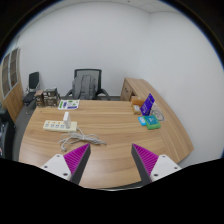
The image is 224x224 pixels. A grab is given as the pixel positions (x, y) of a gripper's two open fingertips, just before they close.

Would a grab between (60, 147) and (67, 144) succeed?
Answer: No

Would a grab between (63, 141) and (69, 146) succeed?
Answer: Yes

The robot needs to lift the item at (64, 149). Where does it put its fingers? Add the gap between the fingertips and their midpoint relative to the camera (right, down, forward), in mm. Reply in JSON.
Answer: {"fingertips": [[61, 142], [67, 148]], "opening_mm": 60, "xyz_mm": [-265, 188, 406]}

